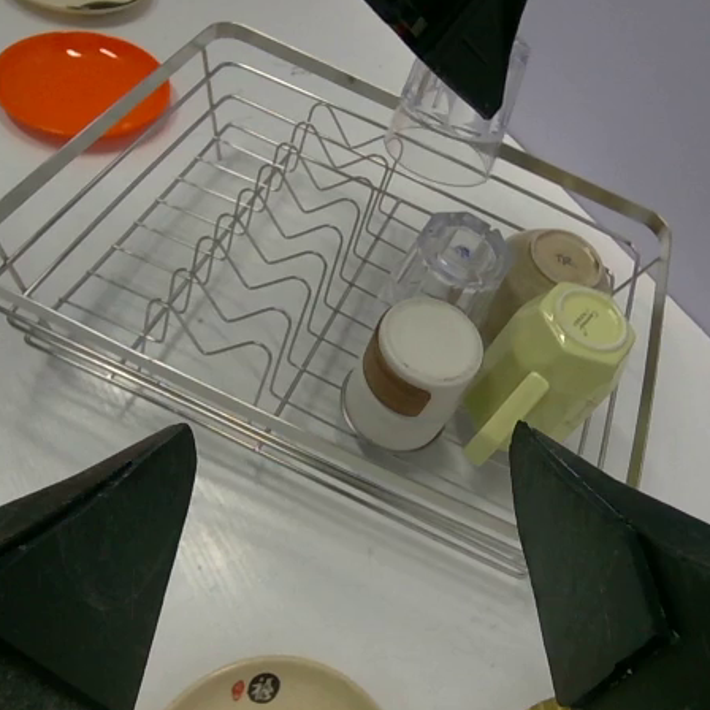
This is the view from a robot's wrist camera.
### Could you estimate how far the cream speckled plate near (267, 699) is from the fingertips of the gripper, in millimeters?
~266 millimetres

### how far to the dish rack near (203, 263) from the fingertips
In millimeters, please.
~385 millimetres

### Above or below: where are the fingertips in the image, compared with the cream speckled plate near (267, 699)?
above

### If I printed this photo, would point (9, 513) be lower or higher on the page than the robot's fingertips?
lower

